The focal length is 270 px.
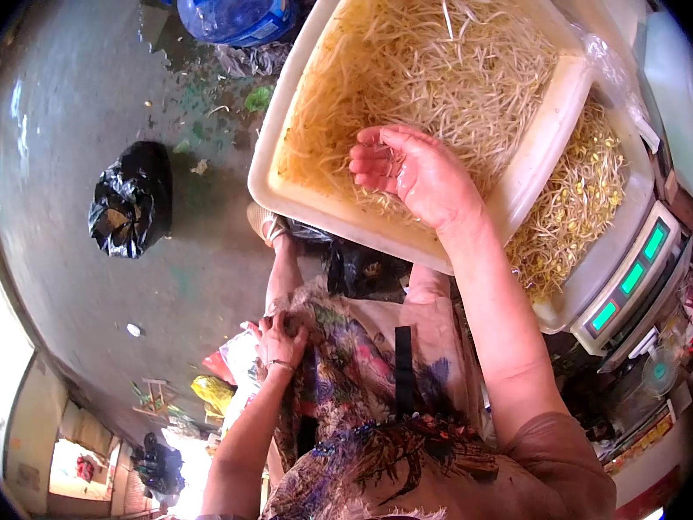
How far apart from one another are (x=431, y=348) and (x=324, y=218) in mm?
335

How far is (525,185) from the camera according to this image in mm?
255

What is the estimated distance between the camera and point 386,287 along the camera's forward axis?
107.7 centimetres

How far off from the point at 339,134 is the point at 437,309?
35.8 cm

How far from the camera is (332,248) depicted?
0.678 m

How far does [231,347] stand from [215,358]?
0.459 metres

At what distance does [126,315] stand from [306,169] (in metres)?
1.475

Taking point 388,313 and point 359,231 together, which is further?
point 388,313

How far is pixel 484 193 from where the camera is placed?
315 millimetres

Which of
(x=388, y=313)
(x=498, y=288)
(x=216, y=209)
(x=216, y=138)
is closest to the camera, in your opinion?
(x=498, y=288)

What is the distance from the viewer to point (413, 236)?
332 mm

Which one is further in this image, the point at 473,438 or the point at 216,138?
the point at 216,138

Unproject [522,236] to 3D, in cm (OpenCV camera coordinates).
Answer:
(25.7, -3.5, 32.7)

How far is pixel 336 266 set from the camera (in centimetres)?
65.3

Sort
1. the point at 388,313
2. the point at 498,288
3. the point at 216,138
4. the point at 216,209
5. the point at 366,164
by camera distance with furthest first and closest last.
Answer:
the point at 216,209 > the point at 216,138 > the point at 388,313 > the point at 366,164 > the point at 498,288

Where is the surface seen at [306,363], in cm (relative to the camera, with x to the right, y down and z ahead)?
(-7.6, 19.5, 47.2)

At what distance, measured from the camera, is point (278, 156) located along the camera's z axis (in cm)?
27.0

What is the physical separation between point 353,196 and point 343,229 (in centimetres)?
5.0

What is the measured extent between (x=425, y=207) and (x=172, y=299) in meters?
1.227

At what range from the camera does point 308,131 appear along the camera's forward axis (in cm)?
26.0

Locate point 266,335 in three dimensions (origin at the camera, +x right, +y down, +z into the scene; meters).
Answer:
(-0.155, 0.147, 0.488)

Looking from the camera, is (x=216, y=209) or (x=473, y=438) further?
(x=216, y=209)

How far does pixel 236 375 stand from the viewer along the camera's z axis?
0.842 metres
